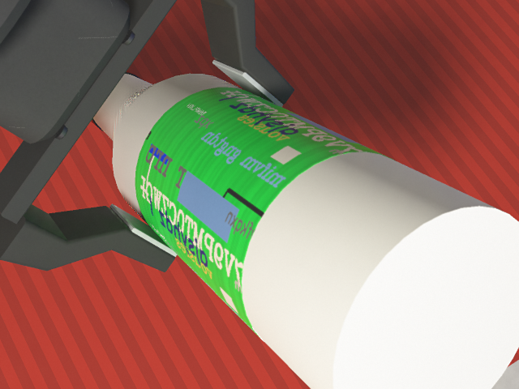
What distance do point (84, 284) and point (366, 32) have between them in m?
0.224

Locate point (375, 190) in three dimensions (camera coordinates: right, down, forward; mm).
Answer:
(26, -1, 164)

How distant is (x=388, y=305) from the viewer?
0.500 feet

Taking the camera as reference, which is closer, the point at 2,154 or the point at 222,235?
the point at 222,235

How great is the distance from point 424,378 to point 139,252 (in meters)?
0.108

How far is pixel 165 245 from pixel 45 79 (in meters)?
0.069

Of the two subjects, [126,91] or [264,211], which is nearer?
[264,211]

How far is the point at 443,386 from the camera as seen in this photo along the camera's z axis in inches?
6.76

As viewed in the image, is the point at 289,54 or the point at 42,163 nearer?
the point at 42,163

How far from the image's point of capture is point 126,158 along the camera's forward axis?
248 mm

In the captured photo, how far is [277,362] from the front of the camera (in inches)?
14.35

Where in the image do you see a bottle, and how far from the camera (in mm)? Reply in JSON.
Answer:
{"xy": [319, 237], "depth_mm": 161}

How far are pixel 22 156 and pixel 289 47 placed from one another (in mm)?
248

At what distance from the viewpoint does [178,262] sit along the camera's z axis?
38.6 cm

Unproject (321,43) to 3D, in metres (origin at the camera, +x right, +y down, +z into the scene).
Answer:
(0.038, -0.092, 0.442)

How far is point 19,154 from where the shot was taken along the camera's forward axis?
22.7cm

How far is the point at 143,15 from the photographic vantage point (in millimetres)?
214

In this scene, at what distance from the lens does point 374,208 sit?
159 mm
